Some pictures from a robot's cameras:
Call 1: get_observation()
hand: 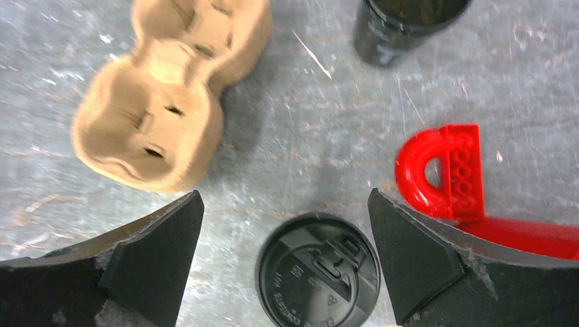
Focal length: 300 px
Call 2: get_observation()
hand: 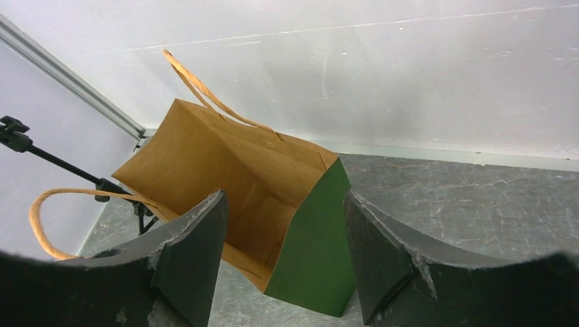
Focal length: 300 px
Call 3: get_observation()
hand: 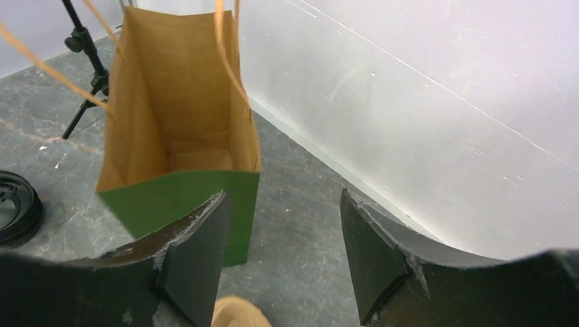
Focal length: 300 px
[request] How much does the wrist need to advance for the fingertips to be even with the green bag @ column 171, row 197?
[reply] Approx. 3.9cm.
